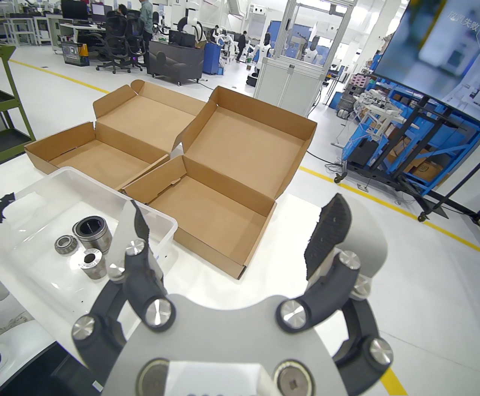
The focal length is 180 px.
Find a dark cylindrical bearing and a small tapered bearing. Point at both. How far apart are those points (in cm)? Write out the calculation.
Dark cylindrical bearing: pixel (92, 231), depth ≈ 34.6 cm
Small tapered bearing: pixel (66, 245), depth ≈ 34.2 cm
Difference across the image ≈ 6.1 cm
Depth difference = 34.6 - 34.2 = 0.4 cm
Total distance = sqrt(difference across the image^2 + depth difference^2) = sqrt(6.1^2 + 0.4^2) = 6.1 cm
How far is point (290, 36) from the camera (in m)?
2.266
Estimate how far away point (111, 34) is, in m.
2.506
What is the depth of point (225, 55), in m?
4.680
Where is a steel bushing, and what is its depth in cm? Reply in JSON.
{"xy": [92, 263], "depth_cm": 29.9}
